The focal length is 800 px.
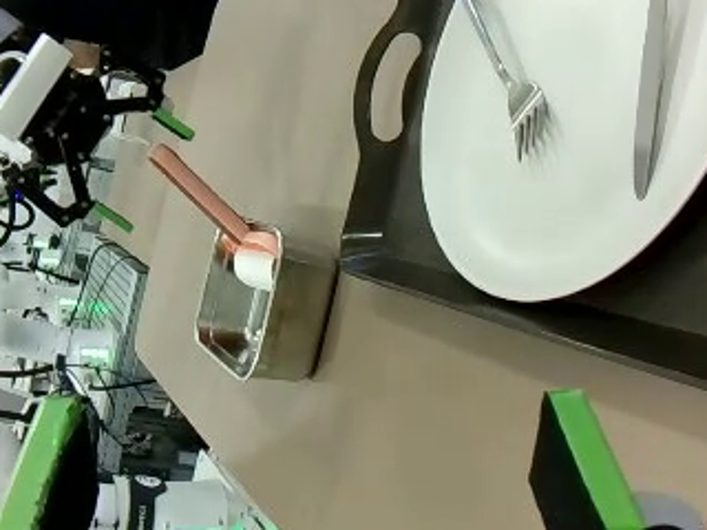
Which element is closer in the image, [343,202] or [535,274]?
[535,274]

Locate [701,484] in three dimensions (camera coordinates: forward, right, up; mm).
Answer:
(309, 146, -94)

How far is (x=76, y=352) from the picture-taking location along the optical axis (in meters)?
2.15

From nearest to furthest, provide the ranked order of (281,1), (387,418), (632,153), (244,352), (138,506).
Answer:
(632,153), (387,418), (244,352), (281,1), (138,506)

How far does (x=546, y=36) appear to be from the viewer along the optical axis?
44.0 centimetres

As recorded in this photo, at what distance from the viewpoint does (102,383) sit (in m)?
2.15

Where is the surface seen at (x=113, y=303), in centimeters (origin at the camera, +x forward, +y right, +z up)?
(236.1, -72.5, -12.4)

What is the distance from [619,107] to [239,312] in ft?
1.59

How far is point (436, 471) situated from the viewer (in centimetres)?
47.8

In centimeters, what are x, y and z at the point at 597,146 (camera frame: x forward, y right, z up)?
(39.1, 12.4, 5.8)

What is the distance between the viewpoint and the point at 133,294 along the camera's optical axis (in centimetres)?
218.0

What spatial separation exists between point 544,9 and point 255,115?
0.53 meters

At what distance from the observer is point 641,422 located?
346mm

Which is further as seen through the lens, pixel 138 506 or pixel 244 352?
pixel 138 506

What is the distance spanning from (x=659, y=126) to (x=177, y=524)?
913 millimetres

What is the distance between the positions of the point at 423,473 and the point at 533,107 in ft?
0.76

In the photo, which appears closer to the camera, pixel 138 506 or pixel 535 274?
pixel 535 274

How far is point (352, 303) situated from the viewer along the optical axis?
61.3 cm

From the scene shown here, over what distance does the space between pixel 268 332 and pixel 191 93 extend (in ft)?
2.41

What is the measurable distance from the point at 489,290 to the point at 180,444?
217.0 cm

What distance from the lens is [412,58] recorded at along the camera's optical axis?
60.9cm

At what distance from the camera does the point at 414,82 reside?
586mm

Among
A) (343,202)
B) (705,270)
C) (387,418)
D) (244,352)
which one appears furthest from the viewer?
(244,352)
